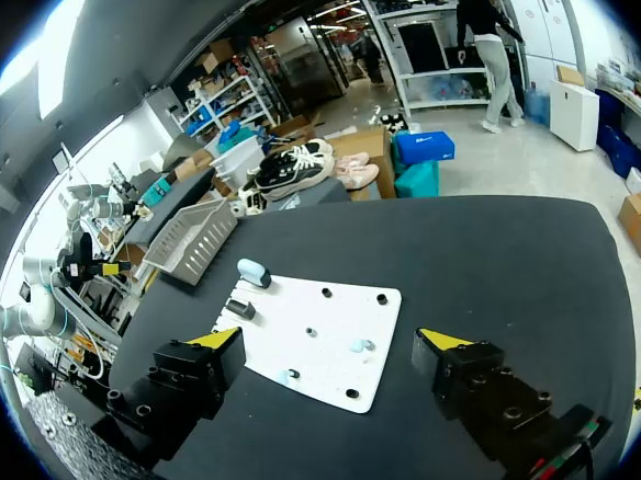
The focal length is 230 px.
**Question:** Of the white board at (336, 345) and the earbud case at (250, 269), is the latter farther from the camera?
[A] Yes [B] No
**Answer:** [A]

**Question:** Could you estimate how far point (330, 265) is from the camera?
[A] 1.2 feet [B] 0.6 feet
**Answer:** [A]

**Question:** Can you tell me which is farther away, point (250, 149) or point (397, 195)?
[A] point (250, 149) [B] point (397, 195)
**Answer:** [A]

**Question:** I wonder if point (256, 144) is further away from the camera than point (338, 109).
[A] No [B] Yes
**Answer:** [A]

